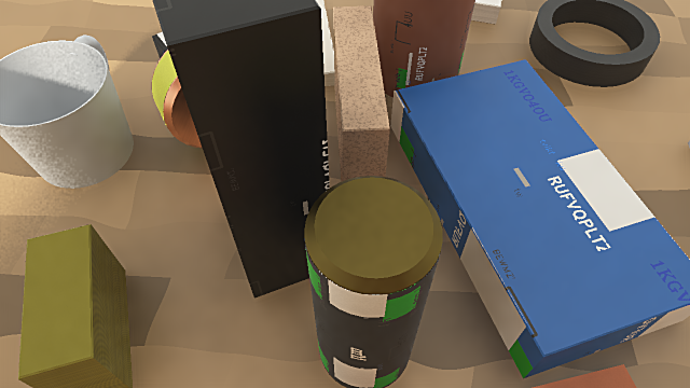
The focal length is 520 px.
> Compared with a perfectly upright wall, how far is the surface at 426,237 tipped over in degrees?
89
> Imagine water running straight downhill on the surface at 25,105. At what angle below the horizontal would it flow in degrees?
85
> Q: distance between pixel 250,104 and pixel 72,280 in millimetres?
148
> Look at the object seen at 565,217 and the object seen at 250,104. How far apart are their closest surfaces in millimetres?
81
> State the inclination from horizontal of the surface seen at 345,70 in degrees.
0
